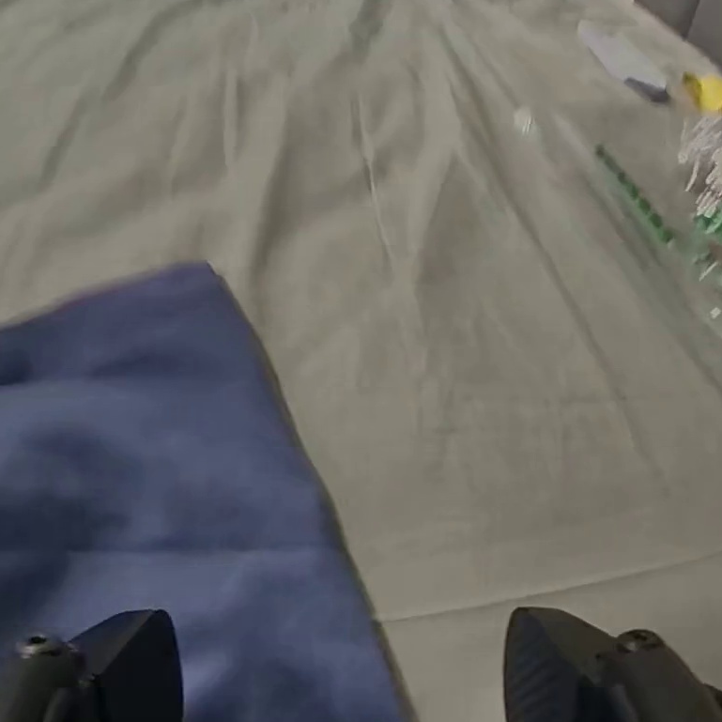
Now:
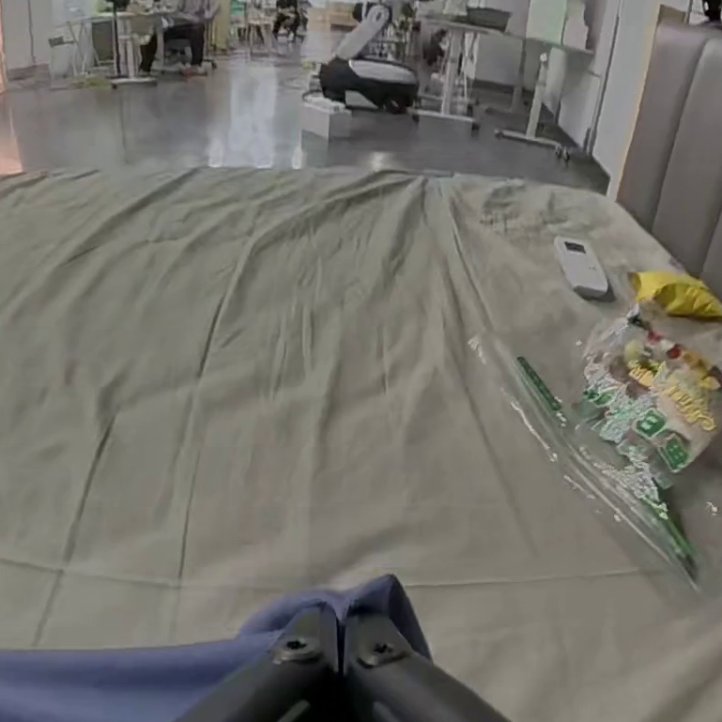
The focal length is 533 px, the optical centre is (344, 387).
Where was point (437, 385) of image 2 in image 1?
[460, 184]
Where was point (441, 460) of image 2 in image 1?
[490, 319]
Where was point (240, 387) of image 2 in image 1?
[109, 197]
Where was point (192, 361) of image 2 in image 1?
[36, 166]
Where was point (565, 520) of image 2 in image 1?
[705, 436]
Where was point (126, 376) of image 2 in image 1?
out of view
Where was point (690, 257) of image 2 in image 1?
out of view
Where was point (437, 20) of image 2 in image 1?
out of view
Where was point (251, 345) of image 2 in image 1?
[135, 132]
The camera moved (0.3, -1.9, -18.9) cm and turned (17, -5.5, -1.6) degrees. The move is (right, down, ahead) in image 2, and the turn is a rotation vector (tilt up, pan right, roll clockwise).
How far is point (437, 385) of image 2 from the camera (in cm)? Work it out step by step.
Match in image 1: (460, 184)
Lens distortion: too large to triangulate
Depth ≈ 43.6 cm
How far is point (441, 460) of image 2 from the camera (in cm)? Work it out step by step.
Match in image 1: (490, 319)
Lens distortion: small
With the camera's turn undone = (490, 319) rotated by (-17, 5.5, 1.6) degrees = (548, 484)
Shift in x = 548 - 441 = 107 px
Pixels from centre = 548 - 344 = 204 px
Depth = (focal length · move right - pixels from centre · move ahead) / shift = (533 · 0.3 - 204 · (-18.9)) / 107 = (159.9 - (-3855.6)) / 107 = 4015.5 / 107 = 37.5 cm
